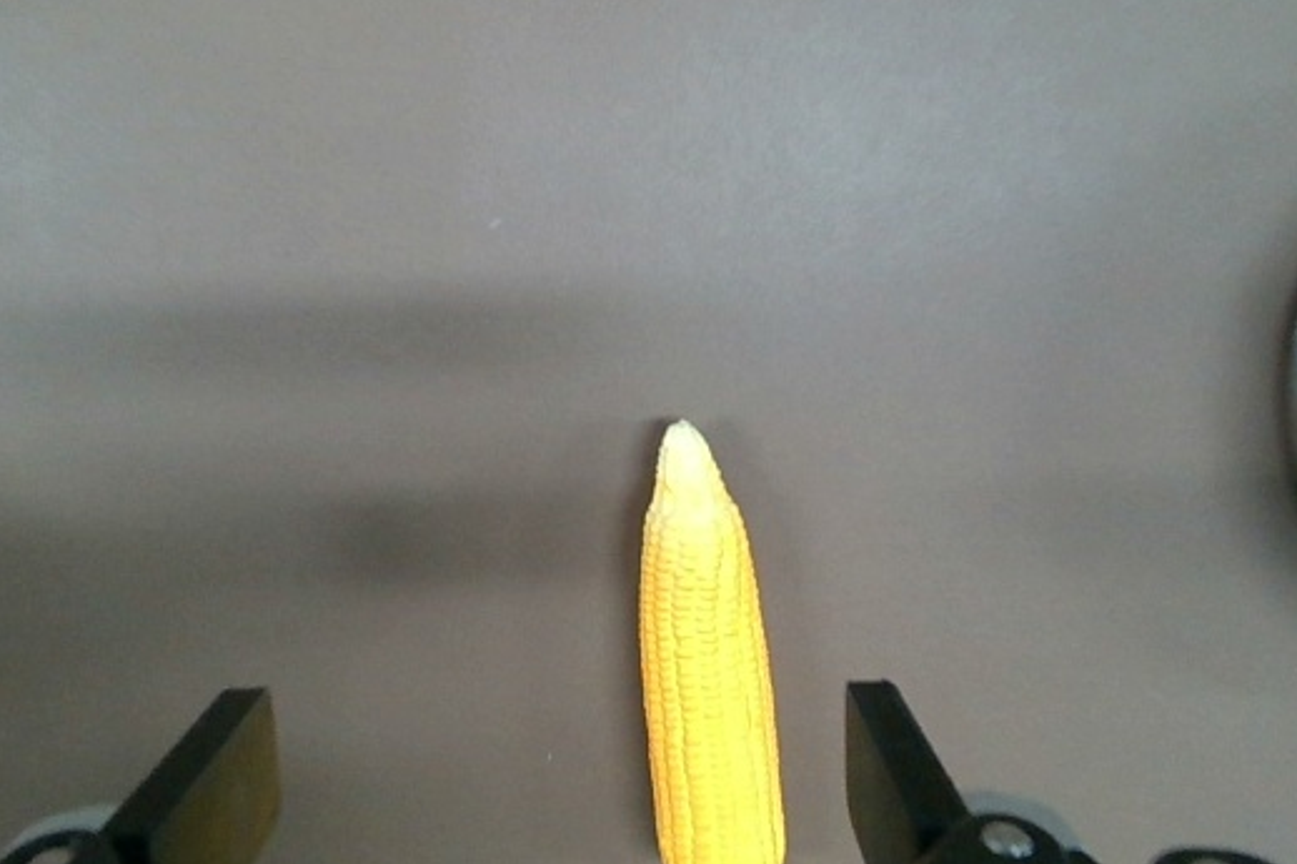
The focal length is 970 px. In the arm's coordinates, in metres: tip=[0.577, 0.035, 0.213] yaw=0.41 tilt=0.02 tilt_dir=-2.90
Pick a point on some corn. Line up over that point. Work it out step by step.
Corn: at (712, 707)
Spot straight below the gripper: (604, 442)
Error right in the picture ≈ 0.038 m
Error up in the picture ≈ -0.084 m
Picture right, in the arm's axes = (cos(yaw), sin(yaw)) = (cos(0.41), sin(0.41)) = (0.917, 0.399)
Picture up, in the arm's axes = (-sin(yaw), cos(yaw)) = (-0.399, 0.917)
Move = error right × picture right + error up × picture up = 0.038 × (0.917, 0.399) + (-0.084) × (-0.399, 0.917) = (0.068, -0.062) m
Target = tip + move = (0.577, 0.035) + (0.068, -0.062) = (0.645, -0.027) m
Distance to move = √(0.068² + (-0.062)²) = 0.092 m
Lined up already (within 0.02 m)? 0.092 ≥ 0.02, so no
